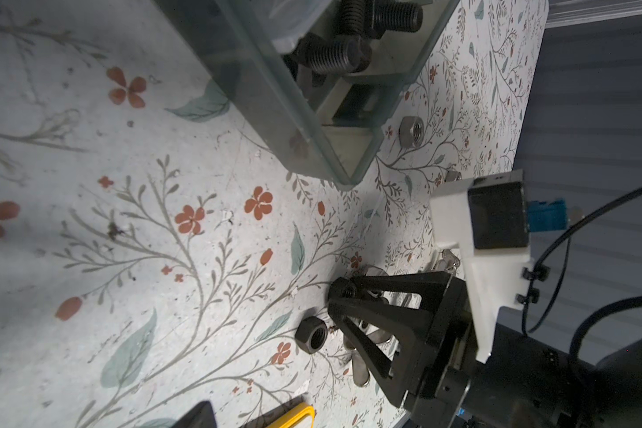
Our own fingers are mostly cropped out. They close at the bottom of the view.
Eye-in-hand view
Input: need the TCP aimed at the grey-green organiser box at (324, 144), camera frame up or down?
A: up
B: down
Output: A
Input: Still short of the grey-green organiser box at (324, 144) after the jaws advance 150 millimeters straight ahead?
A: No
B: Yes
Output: A
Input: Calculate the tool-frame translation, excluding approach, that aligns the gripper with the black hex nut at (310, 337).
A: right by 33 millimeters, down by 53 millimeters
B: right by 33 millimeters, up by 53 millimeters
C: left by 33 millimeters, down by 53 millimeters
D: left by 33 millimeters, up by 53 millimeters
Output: C
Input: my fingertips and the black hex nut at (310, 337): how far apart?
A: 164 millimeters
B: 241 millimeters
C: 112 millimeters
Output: C
